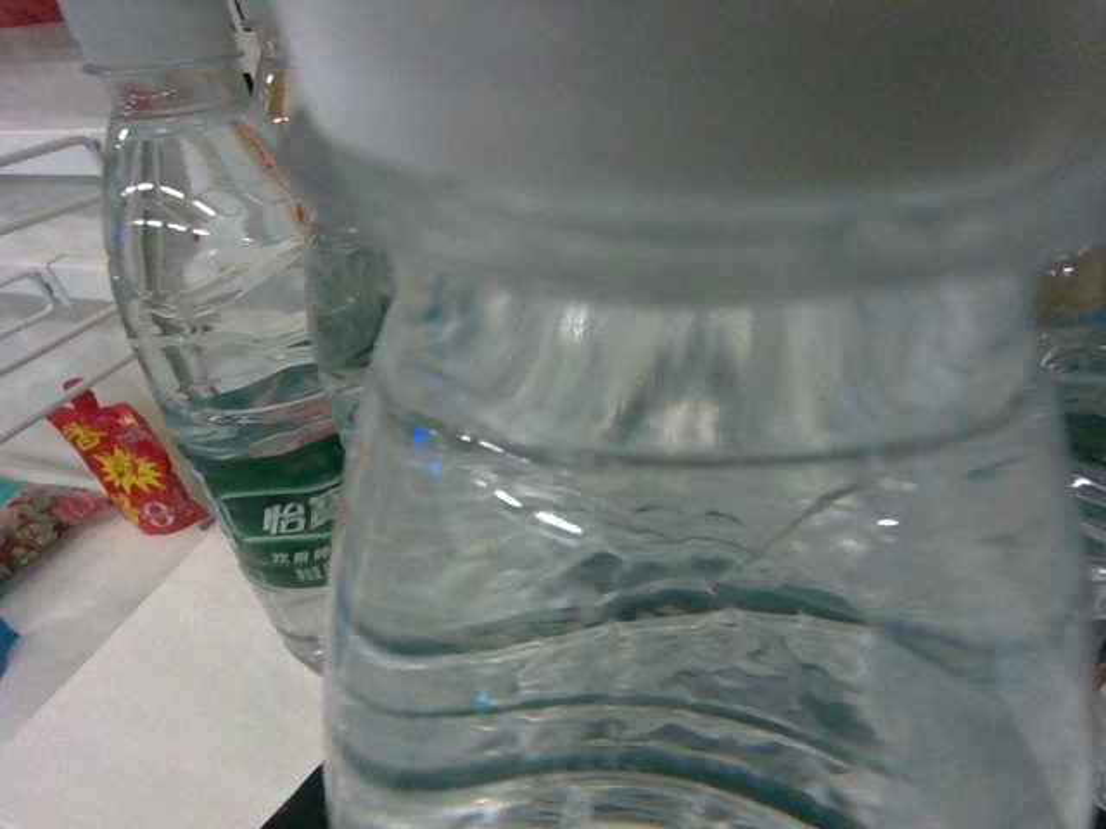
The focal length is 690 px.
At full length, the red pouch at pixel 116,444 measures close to 15.7 cm.
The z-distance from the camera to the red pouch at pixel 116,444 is 61.9 cm.
